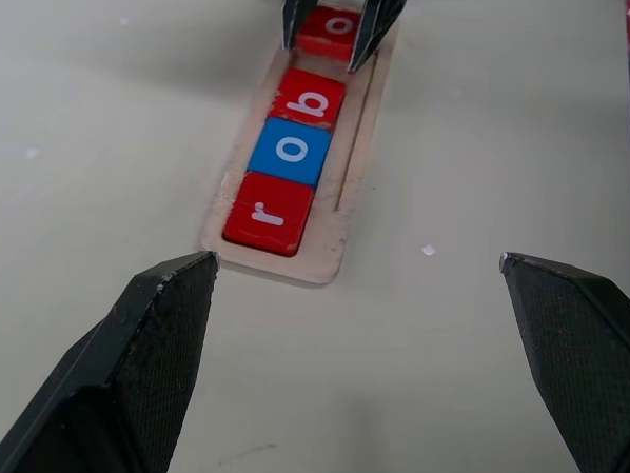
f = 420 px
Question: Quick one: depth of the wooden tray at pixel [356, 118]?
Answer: 20.3 centimeters.

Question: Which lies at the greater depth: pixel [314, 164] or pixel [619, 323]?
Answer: Pixel [314, 164].

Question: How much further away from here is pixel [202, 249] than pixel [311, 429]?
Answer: 2.7 centimeters.

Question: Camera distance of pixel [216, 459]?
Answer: 14.0 centimeters.

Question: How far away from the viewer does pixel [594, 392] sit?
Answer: 6.7 centimeters.

